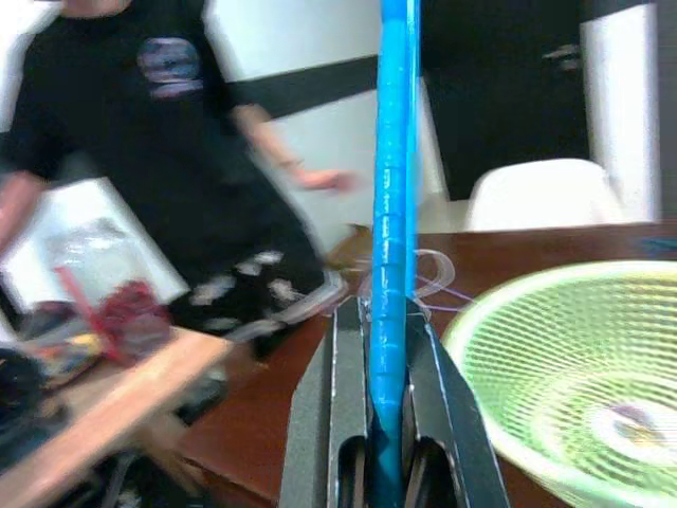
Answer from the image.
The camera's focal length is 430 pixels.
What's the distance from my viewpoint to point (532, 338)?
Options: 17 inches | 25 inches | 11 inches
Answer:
17 inches
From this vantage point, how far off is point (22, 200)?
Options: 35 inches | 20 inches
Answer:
35 inches
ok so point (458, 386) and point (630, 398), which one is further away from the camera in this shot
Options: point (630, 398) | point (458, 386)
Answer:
point (630, 398)
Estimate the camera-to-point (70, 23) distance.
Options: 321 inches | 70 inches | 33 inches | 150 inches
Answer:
33 inches
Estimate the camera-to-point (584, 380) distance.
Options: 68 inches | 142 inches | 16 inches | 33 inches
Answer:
16 inches
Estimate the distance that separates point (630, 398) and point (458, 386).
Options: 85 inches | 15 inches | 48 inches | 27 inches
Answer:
15 inches
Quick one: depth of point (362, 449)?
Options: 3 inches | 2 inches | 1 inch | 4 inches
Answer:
3 inches
